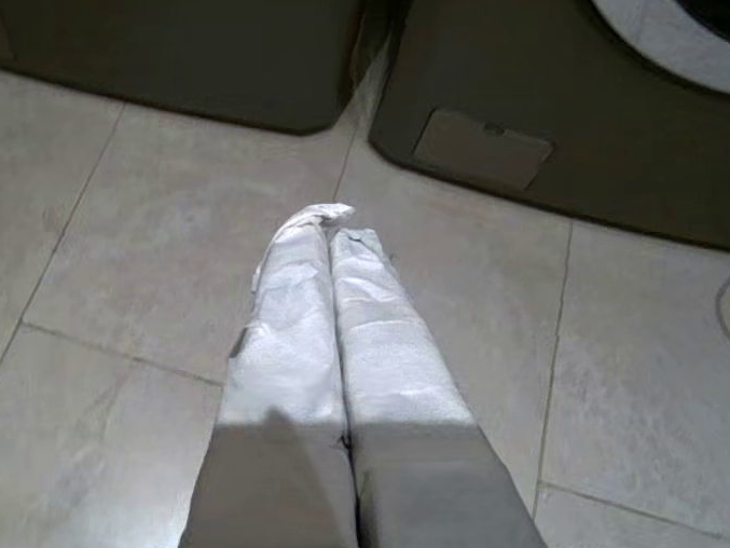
### Does the spot at pixel 700,300 lie beyond 0.8 m of the camera? Return a boolean.
true

### which of the spot at pixel 367,82 and the spot at pixel 463,50 does the camera see from farther away
Reply in plain English.
Between the spot at pixel 367,82 and the spot at pixel 463,50, the object deeper in the scene is the spot at pixel 367,82.

### Any idea how far the spot at pixel 660,96 is from the spot at pixel 367,82 in m? Reply in plain English.
The spot at pixel 660,96 and the spot at pixel 367,82 are 0.427 m apart.

### Camera-to-spot at pixel 660,96 range in m? Reply in plain English.
The z-distance from the camera to the spot at pixel 660,96 is 0.839 m.

### Relative to the camera, is the spot at pixel 157,150 farther off than the spot at pixel 632,86? Return a boolean.
true

